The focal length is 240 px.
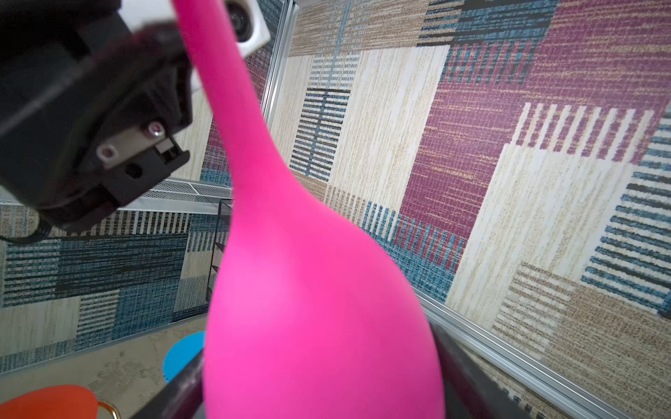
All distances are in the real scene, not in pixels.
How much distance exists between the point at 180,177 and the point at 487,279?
0.744 metres

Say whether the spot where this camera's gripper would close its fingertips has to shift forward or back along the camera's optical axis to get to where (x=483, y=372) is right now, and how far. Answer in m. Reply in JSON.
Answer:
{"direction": "back", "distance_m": 0.018}

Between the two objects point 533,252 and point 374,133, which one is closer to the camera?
point 533,252

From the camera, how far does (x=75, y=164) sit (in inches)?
3.72

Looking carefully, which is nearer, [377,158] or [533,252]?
[533,252]

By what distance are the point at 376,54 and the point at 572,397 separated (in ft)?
2.029

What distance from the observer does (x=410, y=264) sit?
1.556 feet

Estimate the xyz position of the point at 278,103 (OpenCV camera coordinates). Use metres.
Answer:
(-0.166, -0.302, 0.740)

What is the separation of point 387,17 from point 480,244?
0.471m

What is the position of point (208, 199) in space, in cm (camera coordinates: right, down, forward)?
(-34.9, -1.8, 66.6)

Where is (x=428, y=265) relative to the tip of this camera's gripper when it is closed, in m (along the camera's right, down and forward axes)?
(0.186, 0.055, 0.359)

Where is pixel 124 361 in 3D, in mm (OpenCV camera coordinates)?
(-485, 339, 551)

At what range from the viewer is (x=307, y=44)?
26.36 inches

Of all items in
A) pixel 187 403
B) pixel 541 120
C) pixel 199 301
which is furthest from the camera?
pixel 199 301

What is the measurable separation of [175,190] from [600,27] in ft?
2.753

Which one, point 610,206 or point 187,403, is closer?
point 187,403

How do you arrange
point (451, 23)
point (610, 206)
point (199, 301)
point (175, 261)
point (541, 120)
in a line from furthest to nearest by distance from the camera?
point (199, 301) > point (175, 261) > point (451, 23) > point (541, 120) > point (610, 206)

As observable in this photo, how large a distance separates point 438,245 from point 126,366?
0.732 m

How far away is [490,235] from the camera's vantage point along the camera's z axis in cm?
39.0

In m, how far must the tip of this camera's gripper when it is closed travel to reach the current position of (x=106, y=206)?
0.126

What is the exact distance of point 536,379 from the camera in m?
0.317

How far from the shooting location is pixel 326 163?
0.610 meters

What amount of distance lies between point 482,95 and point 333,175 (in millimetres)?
335

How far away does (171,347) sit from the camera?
2.030 feet

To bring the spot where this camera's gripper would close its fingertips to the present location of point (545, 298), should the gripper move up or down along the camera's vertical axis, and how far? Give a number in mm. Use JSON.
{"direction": "down", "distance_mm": 77}

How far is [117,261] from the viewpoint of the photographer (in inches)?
23.53

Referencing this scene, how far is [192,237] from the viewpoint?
0.720 metres
